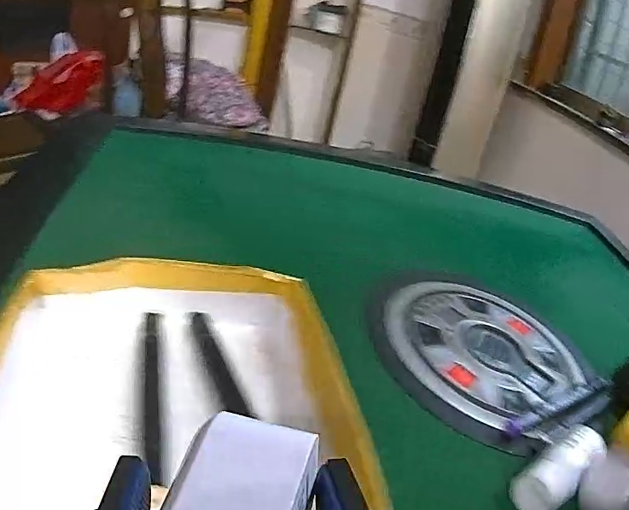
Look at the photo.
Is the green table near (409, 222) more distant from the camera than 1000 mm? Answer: No
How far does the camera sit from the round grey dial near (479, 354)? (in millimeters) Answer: 415 mm
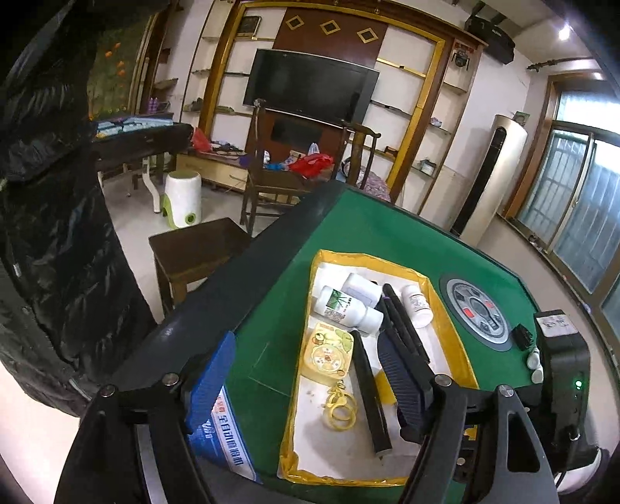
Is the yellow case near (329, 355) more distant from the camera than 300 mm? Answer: No
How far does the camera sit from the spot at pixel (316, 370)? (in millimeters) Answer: 201 mm
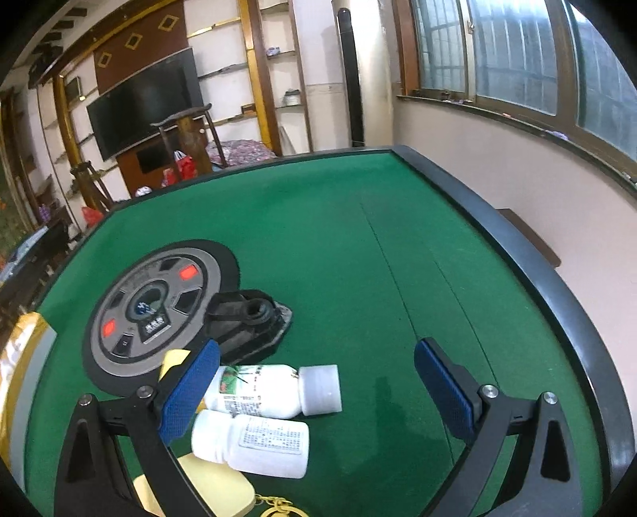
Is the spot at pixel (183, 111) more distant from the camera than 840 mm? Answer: Yes
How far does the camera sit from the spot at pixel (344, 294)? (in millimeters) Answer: 207 mm
